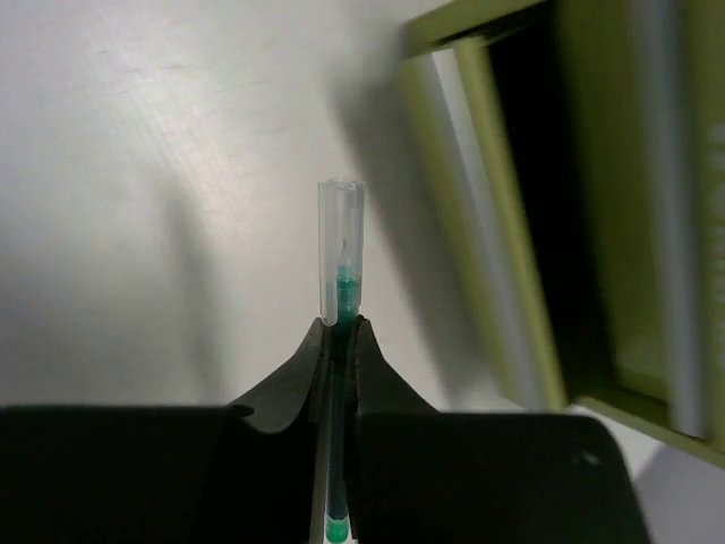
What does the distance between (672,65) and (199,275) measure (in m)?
0.220

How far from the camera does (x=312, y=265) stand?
252 mm

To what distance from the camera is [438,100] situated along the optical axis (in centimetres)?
20.3

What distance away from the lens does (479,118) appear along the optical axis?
7.67 inches

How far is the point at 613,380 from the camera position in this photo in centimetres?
30.5

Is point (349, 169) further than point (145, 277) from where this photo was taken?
Yes

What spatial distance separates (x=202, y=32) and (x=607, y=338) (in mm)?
312

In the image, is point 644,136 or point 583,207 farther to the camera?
point 583,207

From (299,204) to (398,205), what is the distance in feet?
0.217

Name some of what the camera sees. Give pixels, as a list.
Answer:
- thin green pen (340,255)

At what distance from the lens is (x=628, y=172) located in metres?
0.208

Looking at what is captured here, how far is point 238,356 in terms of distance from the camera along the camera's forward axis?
23.8cm

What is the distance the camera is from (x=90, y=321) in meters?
0.198

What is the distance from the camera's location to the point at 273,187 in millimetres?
231

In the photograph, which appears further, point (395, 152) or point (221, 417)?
point (395, 152)

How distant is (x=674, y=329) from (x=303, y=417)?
0.232 meters

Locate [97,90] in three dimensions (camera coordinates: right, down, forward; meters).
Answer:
(-0.111, -0.079, 0.183)

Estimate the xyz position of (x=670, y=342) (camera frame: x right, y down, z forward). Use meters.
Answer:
(0.166, 0.035, 0.236)
